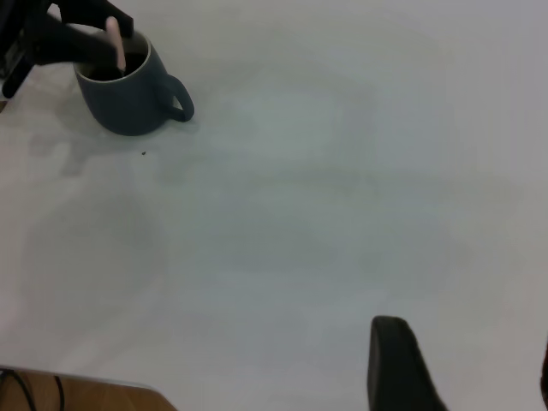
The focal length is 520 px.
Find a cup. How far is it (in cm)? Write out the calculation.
Pixel: (130, 104)
Opposite edges: (91, 113), (167, 73)
Size in pixels = √((167 − 91)² + (113 − 73)²) = 86 px
Physical size ≈ 8.4 cm
Distance = focal length × physical size / size in pixels = 520 × 8.4 / 86 = 50.8 cm
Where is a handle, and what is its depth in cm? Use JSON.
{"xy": [168, 86], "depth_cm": 48.4}
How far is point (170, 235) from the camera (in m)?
0.474
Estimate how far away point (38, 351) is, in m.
0.427
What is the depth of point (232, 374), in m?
0.414
